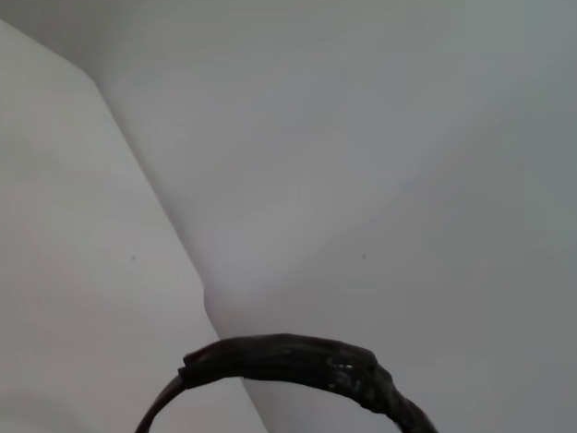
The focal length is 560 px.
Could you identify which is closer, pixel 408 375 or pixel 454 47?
pixel 408 375

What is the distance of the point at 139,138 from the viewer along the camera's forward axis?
29.07 inches

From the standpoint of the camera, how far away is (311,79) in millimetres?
611

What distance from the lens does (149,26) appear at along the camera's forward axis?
79.5 centimetres

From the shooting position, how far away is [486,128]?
1.608 ft

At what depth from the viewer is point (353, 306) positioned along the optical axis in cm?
51.0

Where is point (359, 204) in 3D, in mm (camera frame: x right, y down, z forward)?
(68, -12, 537)

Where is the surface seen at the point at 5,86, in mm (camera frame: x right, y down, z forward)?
(-287, -132, 575)

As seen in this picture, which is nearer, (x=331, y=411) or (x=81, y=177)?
(x=331, y=411)

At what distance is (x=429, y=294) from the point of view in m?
0.48

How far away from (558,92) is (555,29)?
61mm

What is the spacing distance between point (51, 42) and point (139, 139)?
0.30 meters

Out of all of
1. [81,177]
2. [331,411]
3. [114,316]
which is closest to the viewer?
[114,316]

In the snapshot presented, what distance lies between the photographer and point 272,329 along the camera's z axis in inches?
21.59

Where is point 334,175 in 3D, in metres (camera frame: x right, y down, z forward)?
(0.047, -0.041, 0.562)

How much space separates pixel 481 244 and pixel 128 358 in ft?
0.96

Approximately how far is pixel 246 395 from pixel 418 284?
0.595ft

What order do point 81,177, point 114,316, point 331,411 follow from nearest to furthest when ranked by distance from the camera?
point 114,316, point 331,411, point 81,177

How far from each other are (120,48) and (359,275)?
0.52 m

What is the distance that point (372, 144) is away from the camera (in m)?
0.55

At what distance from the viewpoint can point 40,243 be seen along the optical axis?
424mm

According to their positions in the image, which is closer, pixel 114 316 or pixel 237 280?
pixel 114 316

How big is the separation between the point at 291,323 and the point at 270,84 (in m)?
0.28
